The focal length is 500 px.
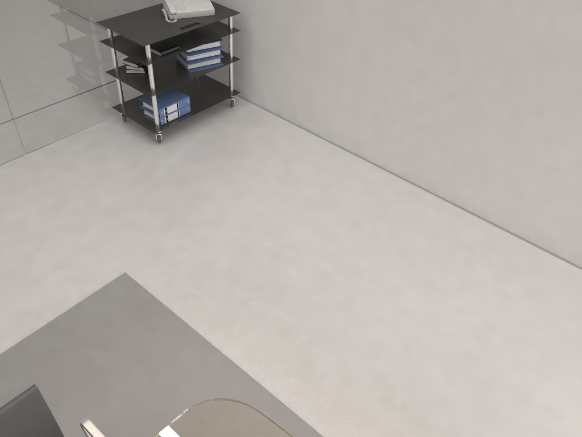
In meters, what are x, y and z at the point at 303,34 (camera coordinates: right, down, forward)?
(0.10, -1.45, 3.99)

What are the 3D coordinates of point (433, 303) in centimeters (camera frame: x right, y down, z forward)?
(88, 53, 311)

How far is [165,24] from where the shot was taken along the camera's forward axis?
386 centimetres

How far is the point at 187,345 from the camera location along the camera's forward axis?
277 cm

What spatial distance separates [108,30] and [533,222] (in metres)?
3.43

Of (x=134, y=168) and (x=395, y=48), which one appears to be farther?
(x=134, y=168)

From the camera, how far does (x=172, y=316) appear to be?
2905 mm

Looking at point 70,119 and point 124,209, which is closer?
point 124,209

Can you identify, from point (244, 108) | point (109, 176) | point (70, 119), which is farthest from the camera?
point (244, 108)

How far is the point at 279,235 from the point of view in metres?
3.46

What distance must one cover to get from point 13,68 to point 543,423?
3.99 m

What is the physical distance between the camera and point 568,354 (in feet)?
9.54

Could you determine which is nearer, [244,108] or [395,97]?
[395,97]

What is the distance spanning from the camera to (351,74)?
3877 millimetres

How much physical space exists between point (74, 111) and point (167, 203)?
4.09ft

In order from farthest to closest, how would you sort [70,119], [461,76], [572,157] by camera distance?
[70,119] → [461,76] → [572,157]

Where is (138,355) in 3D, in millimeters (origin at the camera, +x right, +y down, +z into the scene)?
(-818, 735, 2701)

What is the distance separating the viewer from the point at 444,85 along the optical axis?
342cm

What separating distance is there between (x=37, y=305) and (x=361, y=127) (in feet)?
8.68

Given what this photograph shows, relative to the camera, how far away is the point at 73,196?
3.62 m

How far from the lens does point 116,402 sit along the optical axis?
98.4 inches

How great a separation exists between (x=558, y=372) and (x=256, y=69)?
3.32 metres

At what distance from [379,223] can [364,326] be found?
3.04 ft
